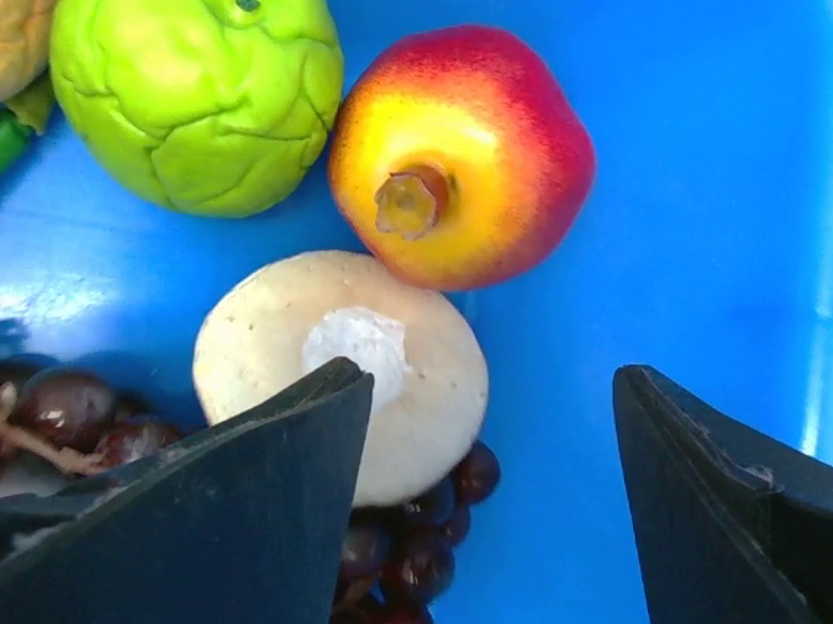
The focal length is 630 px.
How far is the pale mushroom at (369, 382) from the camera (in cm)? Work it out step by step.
True size ≈ 7.7 cm
Opposite edges: (222, 299), (473, 442)
Size in the image = sqrt((473 - 222)^2 + (442 - 299)^2) = 289 px
Distance = focal length * true size / size in the image = 630 * 7.7 / 289 = 16.8 cm
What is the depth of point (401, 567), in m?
0.180
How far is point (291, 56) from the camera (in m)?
0.141
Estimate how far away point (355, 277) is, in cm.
17.8
